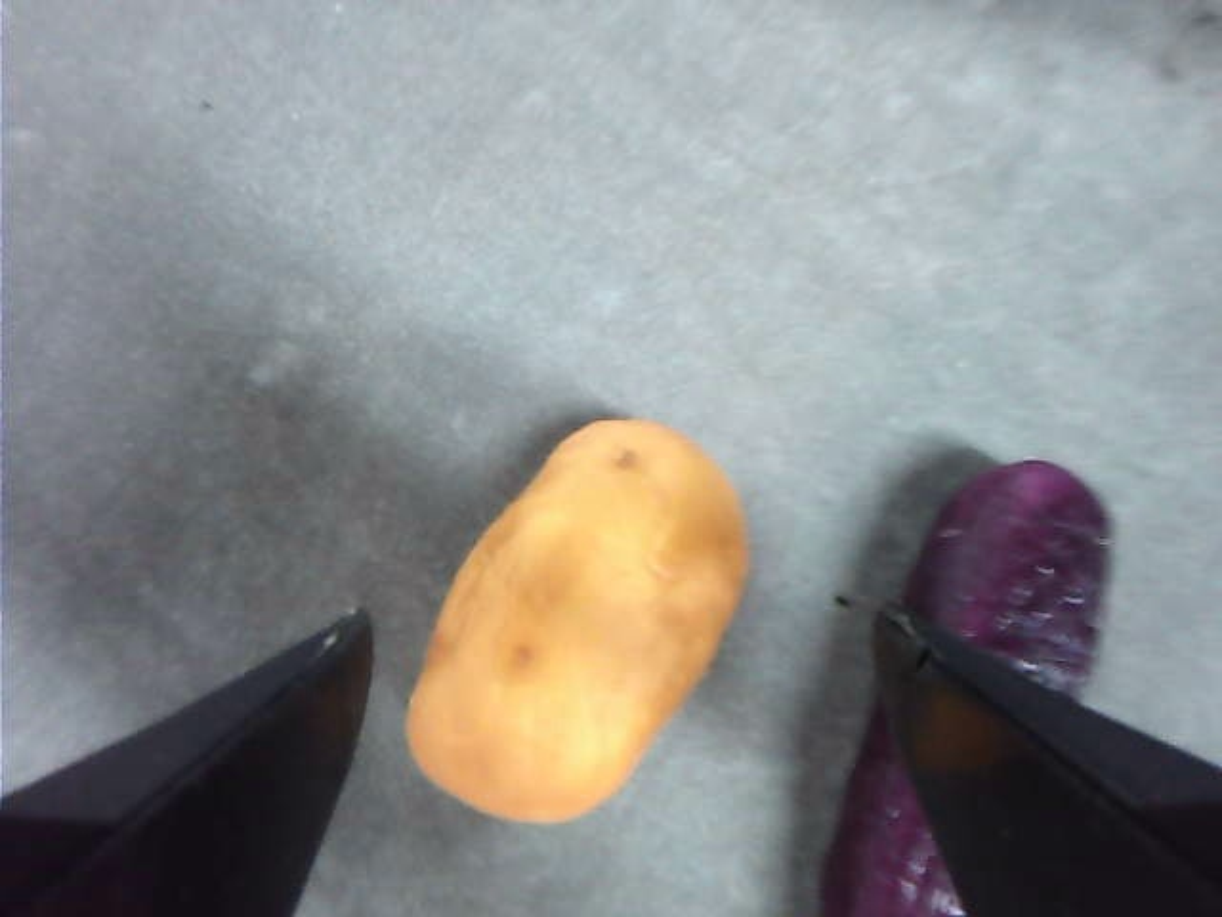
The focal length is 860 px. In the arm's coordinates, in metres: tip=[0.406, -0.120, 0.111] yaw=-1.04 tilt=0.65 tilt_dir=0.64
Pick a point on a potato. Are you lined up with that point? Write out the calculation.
Potato: pixel (583, 621)
Going straight down, the gripper lands at: (645, 656)
Error right in the image ≈ -0.013 m
Error up in the image ≈ 0.006 m
Image right, in the arm's axes = (cos(yaw), sin(yaw)) = (cos(-1.04), sin(-1.04)) = (0.506, -0.862)
Image up, in the arm's axes = (-sin(yaw), cos(yaw)) = (0.862, 0.506)
Move = error right * image right + error up * image up = -0.013 * (0.506, -0.862) + 0.006 * (0.862, 0.506) = (-0.001, 0.014) m
Target = tip + move = (0.406, -0.120) + (-0.001, 0.014) = (0.405, -0.106) m
Length of the move = sqrt((-0.001)^2 + 0.014^2) = 0.014 m
Lined up (within 0.02 m)? 0.014 < 0.02, so yes
